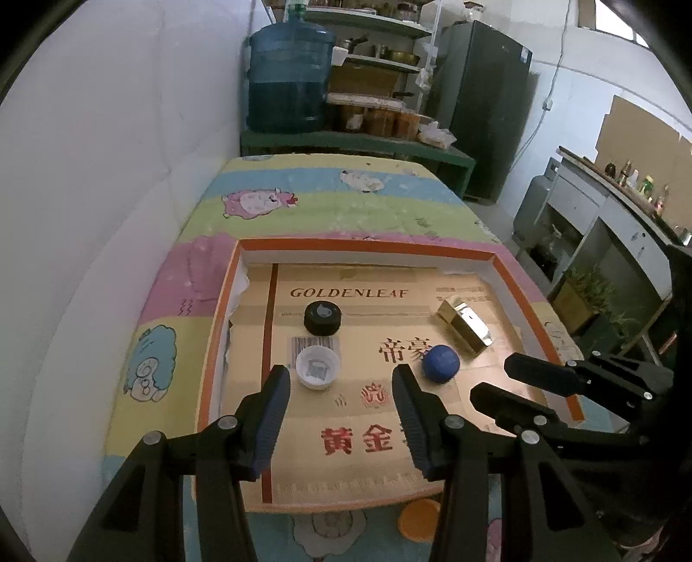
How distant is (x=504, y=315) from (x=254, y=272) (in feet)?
0.904

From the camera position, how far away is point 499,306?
0.267 m

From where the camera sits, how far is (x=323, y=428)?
164 mm

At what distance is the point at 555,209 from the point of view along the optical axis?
0.966 meters

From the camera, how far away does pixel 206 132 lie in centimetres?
36.5

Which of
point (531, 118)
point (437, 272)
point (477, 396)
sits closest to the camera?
point (477, 396)

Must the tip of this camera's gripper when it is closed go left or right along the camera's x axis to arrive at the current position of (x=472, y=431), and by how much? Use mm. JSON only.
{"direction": "right", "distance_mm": 42}

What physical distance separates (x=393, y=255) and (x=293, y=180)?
10.68 inches

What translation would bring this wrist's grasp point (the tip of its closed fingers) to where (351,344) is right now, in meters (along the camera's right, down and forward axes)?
(0.007, 0.000, 0.078)

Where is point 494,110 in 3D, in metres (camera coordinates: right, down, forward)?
(1.129, -1.414, 1.337)

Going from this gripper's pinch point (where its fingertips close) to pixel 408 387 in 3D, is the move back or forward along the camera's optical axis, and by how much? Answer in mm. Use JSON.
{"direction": "back", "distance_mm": 31}

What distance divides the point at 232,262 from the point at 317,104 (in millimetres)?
737

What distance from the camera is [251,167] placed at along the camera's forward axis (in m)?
0.481

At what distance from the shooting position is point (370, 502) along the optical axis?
0.111 m

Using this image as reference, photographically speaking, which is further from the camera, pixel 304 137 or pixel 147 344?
pixel 304 137

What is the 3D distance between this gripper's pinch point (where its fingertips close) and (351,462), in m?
0.073

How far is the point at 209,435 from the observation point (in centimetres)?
6.8

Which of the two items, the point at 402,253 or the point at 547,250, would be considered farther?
the point at 547,250

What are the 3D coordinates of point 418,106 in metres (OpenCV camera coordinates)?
(0.535, -1.373, 1.445)

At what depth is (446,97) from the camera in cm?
136.7

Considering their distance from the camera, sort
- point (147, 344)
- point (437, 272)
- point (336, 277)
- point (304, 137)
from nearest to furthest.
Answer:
point (147, 344)
point (336, 277)
point (437, 272)
point (304, 137)

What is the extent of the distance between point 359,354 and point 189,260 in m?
0.216

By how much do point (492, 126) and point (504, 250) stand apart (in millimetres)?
1859

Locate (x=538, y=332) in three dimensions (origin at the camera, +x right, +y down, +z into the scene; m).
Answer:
(0.202, 0.032, 0.219)

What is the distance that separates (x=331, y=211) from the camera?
0.366 metres

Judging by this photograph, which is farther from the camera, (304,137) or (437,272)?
(304,137)

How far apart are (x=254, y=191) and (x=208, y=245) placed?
0.161 metres
